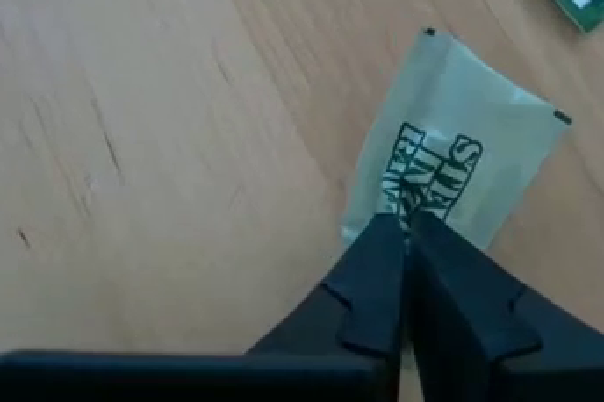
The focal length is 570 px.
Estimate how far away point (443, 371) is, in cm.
7.5
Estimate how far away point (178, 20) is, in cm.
11.8
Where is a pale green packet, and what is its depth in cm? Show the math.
Location: (457, 155)
Endpoints: (373, 123), (509, 215)
Size in the image = √((509 - 373)² + (215 - 123)²) = 164 px
Physical size ≈ 3.1 cm
Distance = focal length × physical size / size in the image = 570 × 3.1 / 164 = 10.8 cm
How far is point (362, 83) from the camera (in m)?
0.114
